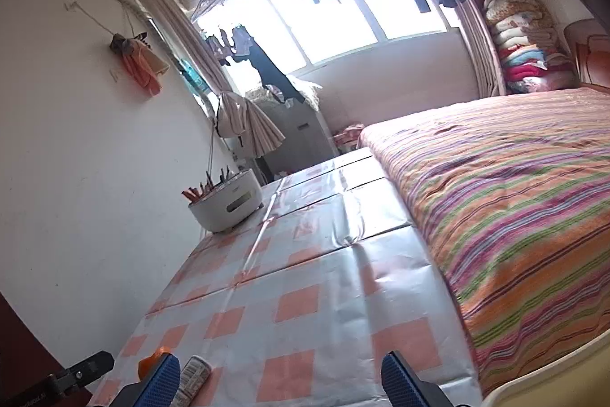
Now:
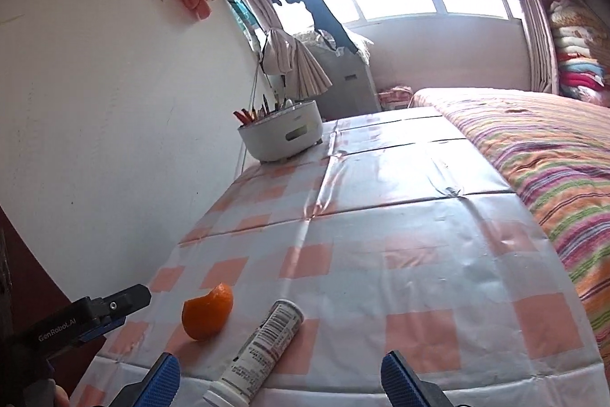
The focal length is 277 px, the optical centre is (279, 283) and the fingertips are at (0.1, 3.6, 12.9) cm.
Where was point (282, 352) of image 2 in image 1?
[195, 392]
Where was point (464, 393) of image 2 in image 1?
out of view
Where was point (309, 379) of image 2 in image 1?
out of view
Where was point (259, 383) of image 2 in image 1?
out of view
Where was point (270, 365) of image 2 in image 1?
[186, 401]
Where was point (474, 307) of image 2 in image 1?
[333, 345]
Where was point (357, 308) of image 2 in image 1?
[248, 356]
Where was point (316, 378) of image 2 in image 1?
out of view
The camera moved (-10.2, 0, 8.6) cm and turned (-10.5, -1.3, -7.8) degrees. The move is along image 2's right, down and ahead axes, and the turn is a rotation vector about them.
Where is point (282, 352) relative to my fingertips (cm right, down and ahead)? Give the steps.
Match in image 1: (195, 392)
Lens distortion: too large to triangulate
Depth by eye ~ 21.4 cm
Right of the camera = (x - centre x) * depth / focal length = (282 - 279) * 21.4 / 277 = 0.2 cm
Down from the camera = (y - centre y) * depth / focal length = (352 - 283) * 21.4 / 277 = 5.3 cm
Offset = (right, down, depth) - fingertips = (0.2, 5.3, 21.4) - (0.1, 3.6, 12.9) = (0.1, 1.7, 8.5) cm
Between the fingers? no
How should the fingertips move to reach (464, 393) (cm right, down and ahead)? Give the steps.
Match in image 1: out of view, so can't triangulate
Depth by eye ~ 13.9 cm
Right of the camera ~ 12.0 cm
Down from the camera ~ 7.1 cm
Offset = (right, down, depth) - fingertips = (12.0, 7.1, 13.9) - (0.1, 3.6, 12.9) = (11.9, 3.5, 1.0) cm
Between the fingers? no
